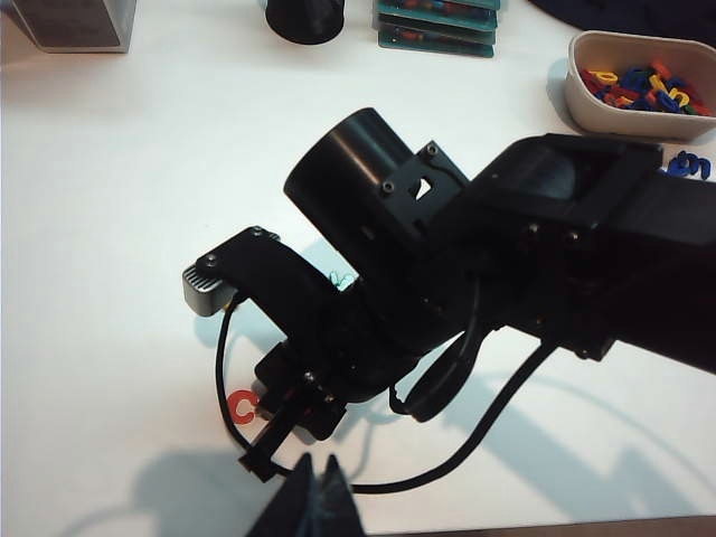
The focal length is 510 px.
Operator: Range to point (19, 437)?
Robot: The depth is 34.3 cm.
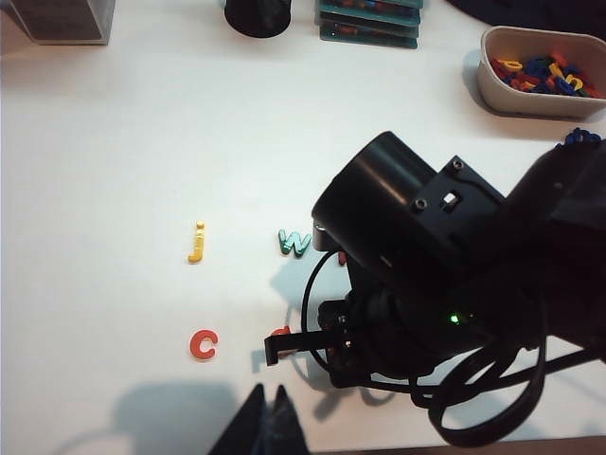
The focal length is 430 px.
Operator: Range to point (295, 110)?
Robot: The depth is 50.1 cm.
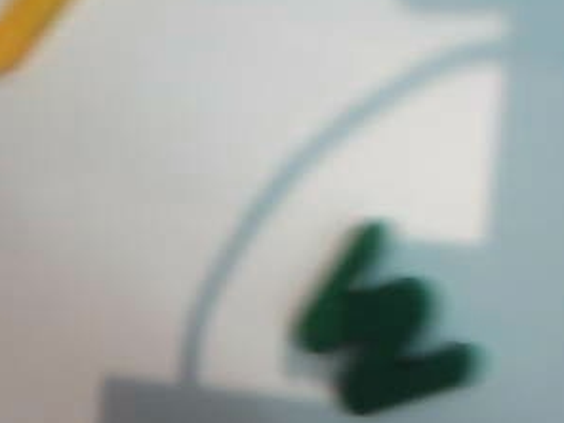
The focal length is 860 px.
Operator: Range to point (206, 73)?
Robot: The depth is 16.1 cm.
